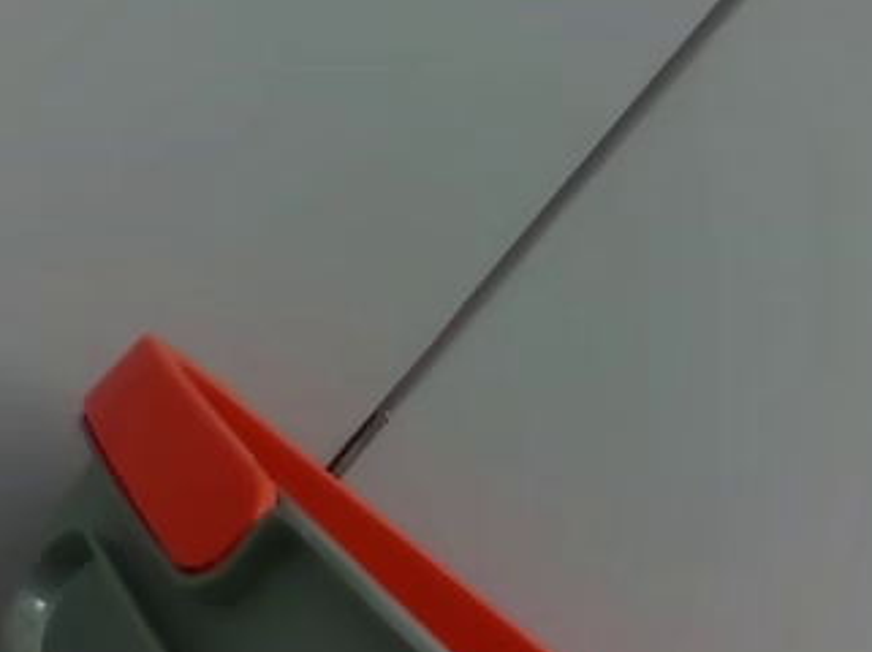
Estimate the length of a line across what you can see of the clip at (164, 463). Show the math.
Actual size ≈ 2.6 cm
Edge pixels: (123, 493), (225, 420)
Size in pixels = √((225 − 123)² + (493 − 420)²) = 125 px
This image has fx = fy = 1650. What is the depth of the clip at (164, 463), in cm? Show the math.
Depth = focal length × actual size / size in pixels = 1650 × 2.6 / 125 = 34.3 cm
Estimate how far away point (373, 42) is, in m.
0.46
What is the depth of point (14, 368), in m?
0.45
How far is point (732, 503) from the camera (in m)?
0.54
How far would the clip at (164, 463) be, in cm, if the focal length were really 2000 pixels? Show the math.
Depth = focal length × actual size / size in pixels = 2000 × 2.6 / 125 = 41.6 cm
